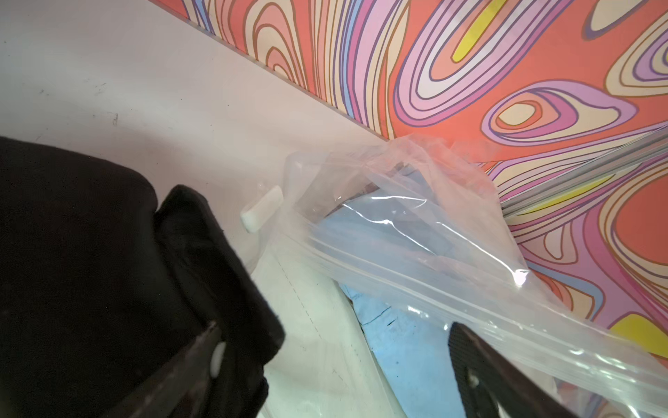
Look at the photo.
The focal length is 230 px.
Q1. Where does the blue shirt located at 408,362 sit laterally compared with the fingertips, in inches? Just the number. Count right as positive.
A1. 3.5

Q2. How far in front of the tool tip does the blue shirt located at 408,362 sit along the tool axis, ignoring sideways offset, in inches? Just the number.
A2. 4.4

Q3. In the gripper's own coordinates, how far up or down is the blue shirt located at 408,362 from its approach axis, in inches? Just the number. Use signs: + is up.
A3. -7.9

